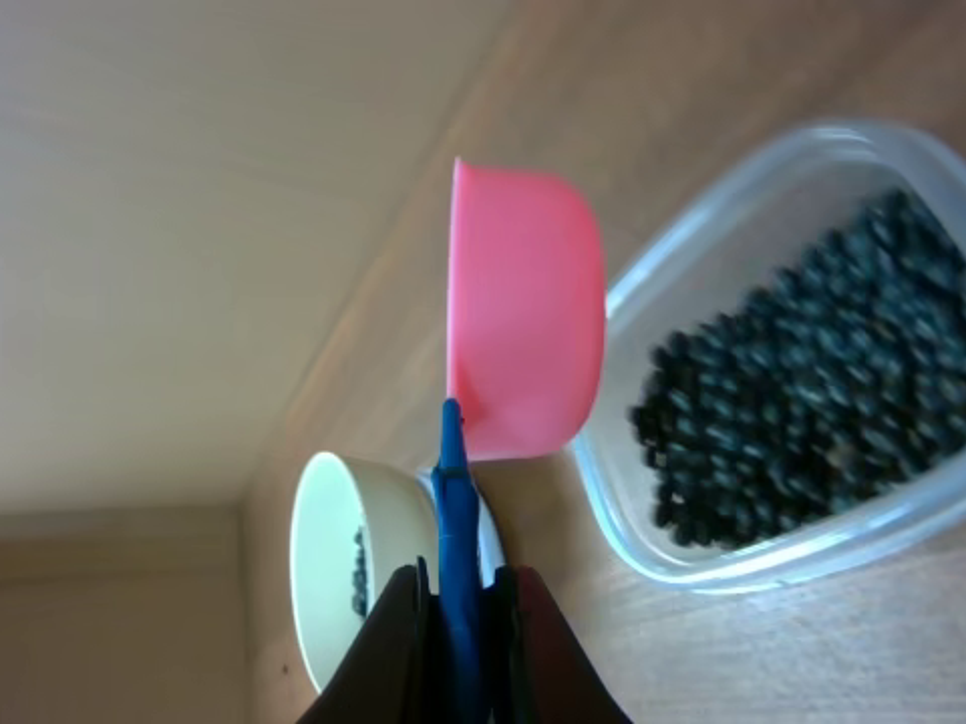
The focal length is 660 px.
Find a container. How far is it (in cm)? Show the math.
Location: (793, 194)
Endpoints: (718, 181), (902, 548)
Apparent span = √((902 - 718)² + (548 - 181)²) = 411 px
Physical span ≈ 12.3 cm
Depth = focal length × physical span / apparent span = 660 × 12.3 / 411 = 19.8 cm
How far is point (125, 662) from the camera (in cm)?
100.6
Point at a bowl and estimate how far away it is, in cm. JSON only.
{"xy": [369, 483], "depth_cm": 41.7}
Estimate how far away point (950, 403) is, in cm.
19.0
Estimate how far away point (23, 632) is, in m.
0.974
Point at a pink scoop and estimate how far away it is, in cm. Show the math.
Location: (526, 260)
Endpoints: (521, 457), (531, 173)
Apparent span = √((531 - 521)² + (457 - 173)²) = 284 px
Physical span ≈ 6.5 cm
Depth = focal length × physical span / apparent span = 660 × 6.5 / 284 = 15.1 cm
